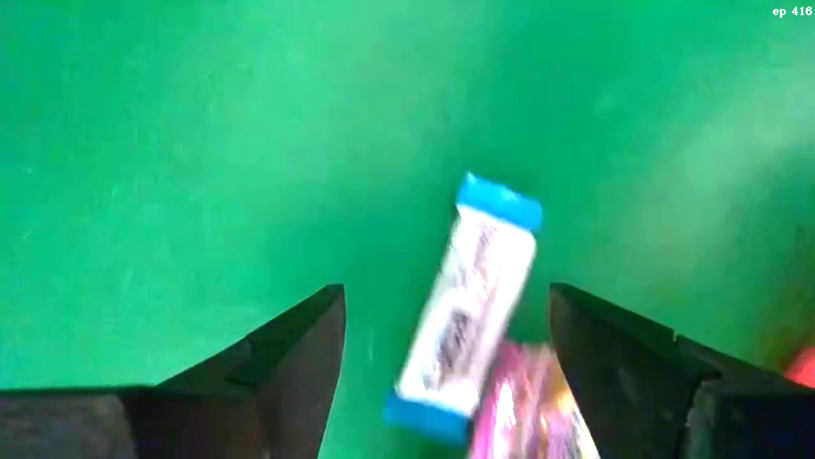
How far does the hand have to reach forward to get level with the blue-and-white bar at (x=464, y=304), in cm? 3.5cm
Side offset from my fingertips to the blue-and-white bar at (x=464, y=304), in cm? 0.7cm to the right
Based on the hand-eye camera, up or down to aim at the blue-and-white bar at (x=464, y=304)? down
